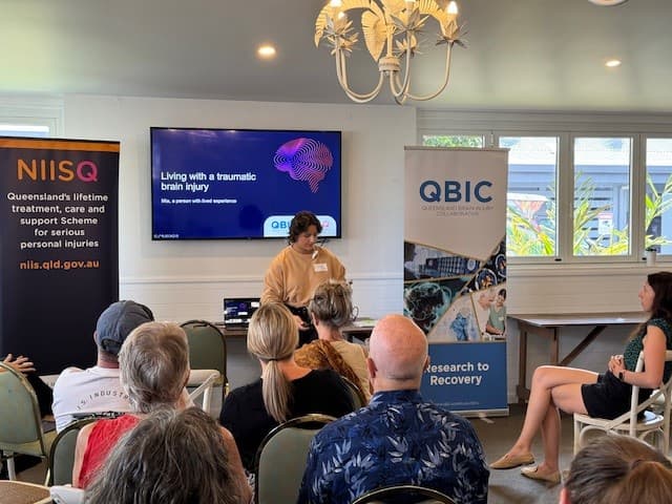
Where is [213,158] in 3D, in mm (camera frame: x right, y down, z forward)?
(-1000, -768, 4945)

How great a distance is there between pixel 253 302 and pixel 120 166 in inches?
61.2

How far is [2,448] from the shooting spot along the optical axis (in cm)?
291

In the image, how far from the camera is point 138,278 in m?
4.96

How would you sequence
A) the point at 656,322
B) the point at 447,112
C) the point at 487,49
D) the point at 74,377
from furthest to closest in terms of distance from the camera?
1. the point at 447,112
2. the point at 487,49
3. the point at 656,322
4. the point at 74,377

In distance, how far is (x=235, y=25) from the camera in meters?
3.42

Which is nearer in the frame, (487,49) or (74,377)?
(74,377)

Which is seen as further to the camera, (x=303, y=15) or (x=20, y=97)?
(x=20, y=97)

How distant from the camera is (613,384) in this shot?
3.27 m

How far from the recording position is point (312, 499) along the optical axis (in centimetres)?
158

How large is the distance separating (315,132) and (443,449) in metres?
3.91

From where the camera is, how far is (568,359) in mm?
5254

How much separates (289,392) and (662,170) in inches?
206

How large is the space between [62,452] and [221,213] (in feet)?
10.8

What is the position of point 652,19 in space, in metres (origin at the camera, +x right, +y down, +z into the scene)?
(1.78, -1.31, 3.40)

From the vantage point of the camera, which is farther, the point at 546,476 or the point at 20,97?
the point at 20,97

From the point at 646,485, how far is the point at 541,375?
2807 millimetres

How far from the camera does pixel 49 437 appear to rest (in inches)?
117

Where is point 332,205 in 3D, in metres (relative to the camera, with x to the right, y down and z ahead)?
(-0.03, -0.40, 5.16)

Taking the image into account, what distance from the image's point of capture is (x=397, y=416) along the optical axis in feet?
5.15

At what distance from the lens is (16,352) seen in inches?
150

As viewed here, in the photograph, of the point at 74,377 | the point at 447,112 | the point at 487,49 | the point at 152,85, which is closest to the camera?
the point at 74,377

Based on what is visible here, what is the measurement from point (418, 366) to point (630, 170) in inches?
196
